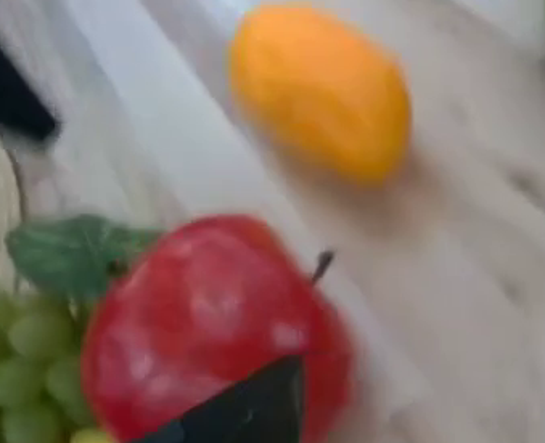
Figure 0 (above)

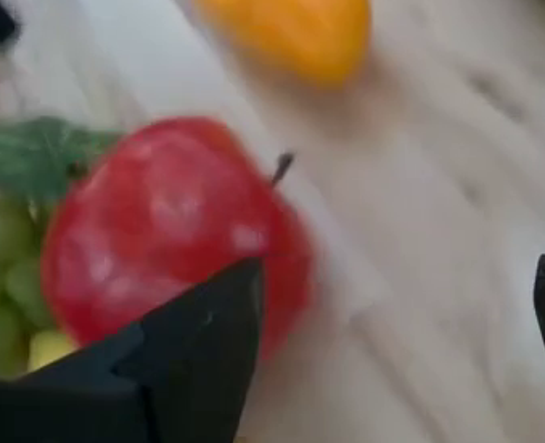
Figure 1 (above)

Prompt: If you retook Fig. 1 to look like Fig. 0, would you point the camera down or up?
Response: up

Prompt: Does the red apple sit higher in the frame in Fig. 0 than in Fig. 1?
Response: no

